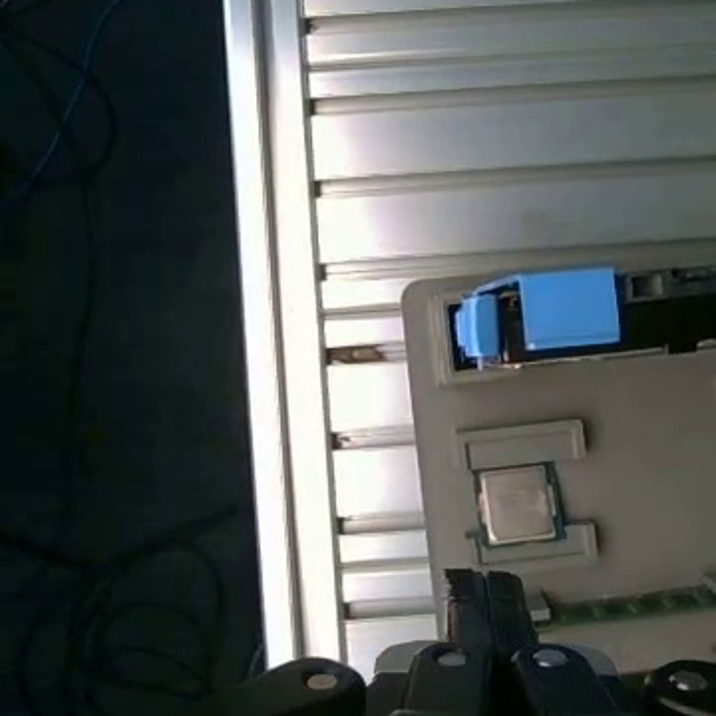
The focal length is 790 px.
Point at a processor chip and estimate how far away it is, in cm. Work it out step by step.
Location: (516, 496)
Endpoints: (479, 509), (556, 500)
Size in the image = sqrt((556 - 479)**2 + (509 - 500)**2) = 78 px
True size ~ 3.5 cm
Depth = focal length * true size / size in the image = 790 * 3.5 / 78 = 35.4 cm
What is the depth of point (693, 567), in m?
0.36
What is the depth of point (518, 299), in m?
0.22
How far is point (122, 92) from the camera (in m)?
1.20
